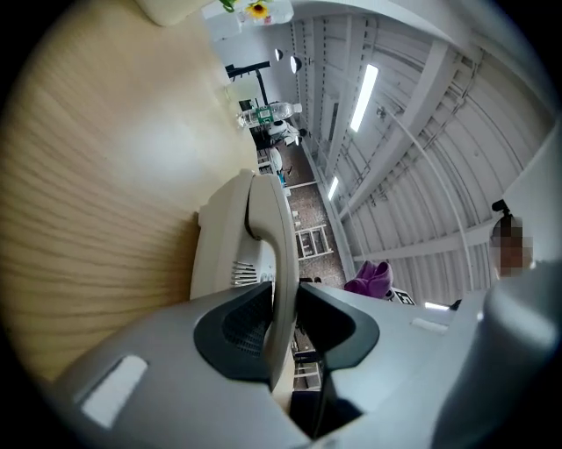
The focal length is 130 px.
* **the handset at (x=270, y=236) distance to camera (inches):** 4.0
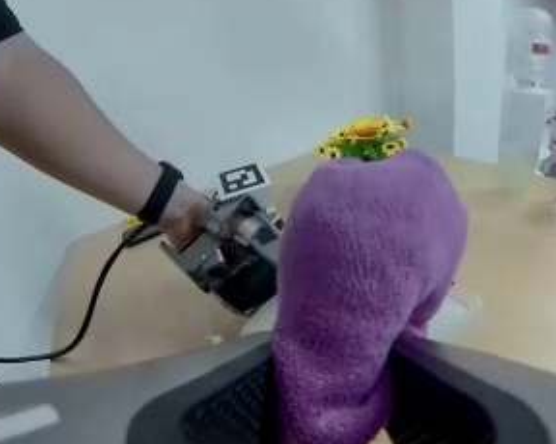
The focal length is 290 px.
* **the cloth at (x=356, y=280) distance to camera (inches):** 3.5
